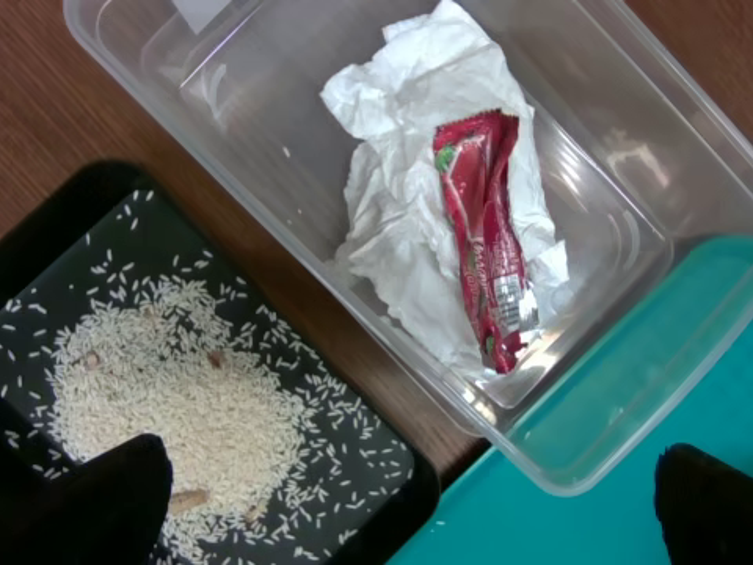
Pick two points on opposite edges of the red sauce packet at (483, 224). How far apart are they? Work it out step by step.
Real span ≈ 13.4 cm
Endpoints: (474, 117), (497, 370)
Apparent span = √((497 - 474)² + (370 - 117)²) = 254 px
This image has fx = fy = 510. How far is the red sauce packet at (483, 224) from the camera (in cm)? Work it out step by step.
Depth = focal length · real span / apparent span = 510 · 13.4 / 254 = 26.9 cm
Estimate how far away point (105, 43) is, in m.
0.21
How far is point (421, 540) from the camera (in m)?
0.33
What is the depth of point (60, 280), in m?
0.30
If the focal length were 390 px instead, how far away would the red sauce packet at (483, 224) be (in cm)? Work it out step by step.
Depth = focal length · real span / apparent span = 390 · 13.4 / 254 = 20.6 cm
